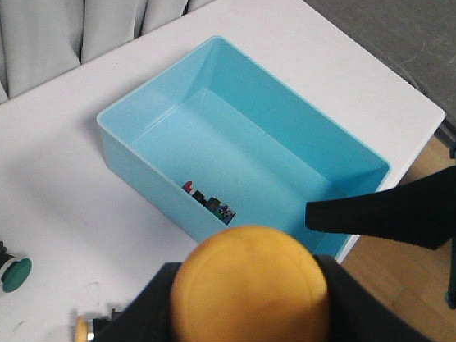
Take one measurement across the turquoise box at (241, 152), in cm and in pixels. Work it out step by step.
Real size ~ 24.7 cm
Endpoints: (184, 229), (289, 89)
Size in pixels = sqrt((289 - 184)**2 + (229 - 89)**2) = 175 px
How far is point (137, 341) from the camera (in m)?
0.076
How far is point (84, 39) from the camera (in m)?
0.593
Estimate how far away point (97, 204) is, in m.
0.517
